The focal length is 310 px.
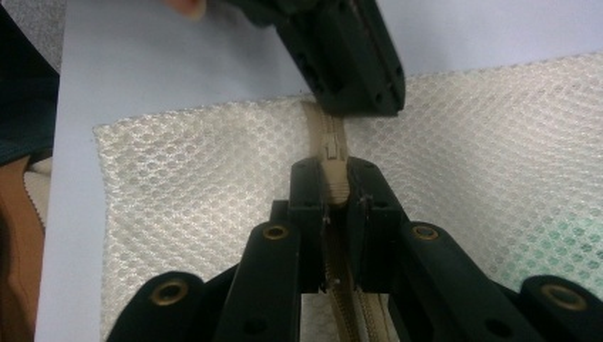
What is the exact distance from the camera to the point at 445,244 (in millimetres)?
64

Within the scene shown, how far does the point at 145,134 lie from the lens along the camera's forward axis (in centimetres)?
12.0

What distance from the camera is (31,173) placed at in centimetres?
18.8

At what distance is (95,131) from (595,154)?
0.197m

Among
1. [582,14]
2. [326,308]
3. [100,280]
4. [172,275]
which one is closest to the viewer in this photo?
[172,275]

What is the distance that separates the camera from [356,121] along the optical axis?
0.125 metres

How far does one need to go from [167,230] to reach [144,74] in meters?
0.069

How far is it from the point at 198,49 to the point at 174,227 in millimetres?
79

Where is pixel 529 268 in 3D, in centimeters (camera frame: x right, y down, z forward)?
(8.2, 3.4, 10.9)

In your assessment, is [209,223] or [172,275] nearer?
[172,275]

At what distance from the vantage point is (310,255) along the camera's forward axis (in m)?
0.075

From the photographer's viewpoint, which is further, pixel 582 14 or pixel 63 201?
pixel 582 14

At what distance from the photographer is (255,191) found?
0.383 feet

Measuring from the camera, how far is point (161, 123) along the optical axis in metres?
0.121

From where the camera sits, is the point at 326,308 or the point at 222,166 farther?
the point at 222,166

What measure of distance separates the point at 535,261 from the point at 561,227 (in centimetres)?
1.7

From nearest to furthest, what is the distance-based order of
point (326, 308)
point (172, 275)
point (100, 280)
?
point (172, 275) < point (326, 308) < point (100, 280)

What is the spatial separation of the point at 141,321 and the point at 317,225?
0.131 feet

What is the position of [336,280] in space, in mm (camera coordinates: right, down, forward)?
(10, 31, 89)

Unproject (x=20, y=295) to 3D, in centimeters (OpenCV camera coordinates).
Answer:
(-15.0, 6.6, 16.5)

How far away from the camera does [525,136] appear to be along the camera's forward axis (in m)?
0.125

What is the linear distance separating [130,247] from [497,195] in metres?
0.139

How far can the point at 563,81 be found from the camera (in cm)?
13.2
